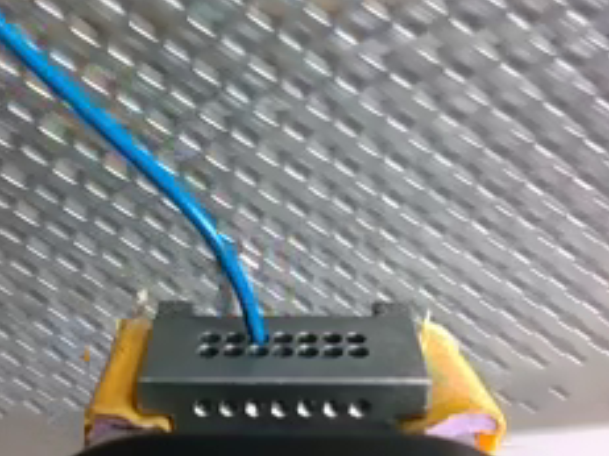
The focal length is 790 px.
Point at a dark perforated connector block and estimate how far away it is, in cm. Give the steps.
Location: (336, 372)
Endpoints: (143, 367), (425, 367)
Size in the image = 425 - 143 = 282 px
True size ≈ 4.0 cm
Distance from the camera = focal length * true size / size in the image = 790 * 4.0 / 282 = 11.2 cm
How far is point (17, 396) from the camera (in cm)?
41.0
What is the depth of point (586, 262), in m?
0.37
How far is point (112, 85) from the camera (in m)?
0.29
